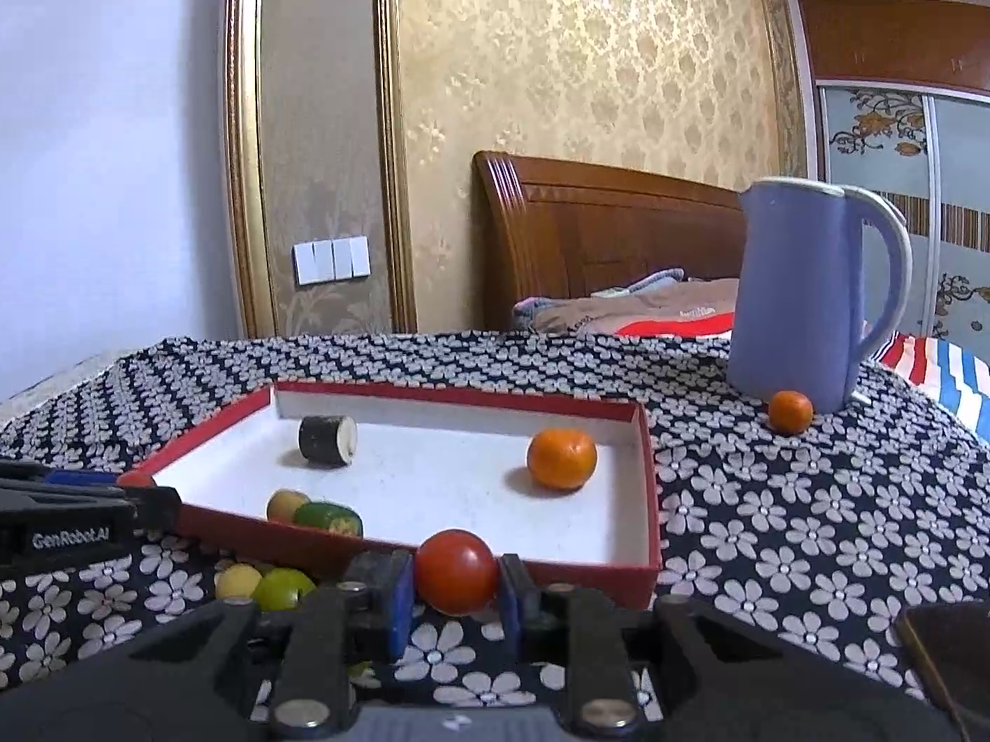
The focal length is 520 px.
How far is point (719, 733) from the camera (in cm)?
4.8
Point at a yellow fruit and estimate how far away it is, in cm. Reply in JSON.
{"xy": [288, 504], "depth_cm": 28.8}
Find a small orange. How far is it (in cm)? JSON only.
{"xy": [789, 412], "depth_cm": 38.7}
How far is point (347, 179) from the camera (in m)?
1.071
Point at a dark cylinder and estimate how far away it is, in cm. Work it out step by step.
Location: (328, 439)
Edges: (298, 441), (356, 441)
Size in the image = 356 − 298 = 58 px
Actual size ≈ 4.3 cm
Depth = focal length × actual size / size in the image = 520 × 4.3 / 58 = 38.6 cm
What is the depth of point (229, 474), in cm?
37.3
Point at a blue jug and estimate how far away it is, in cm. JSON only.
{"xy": [806, 296], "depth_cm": 41.3}
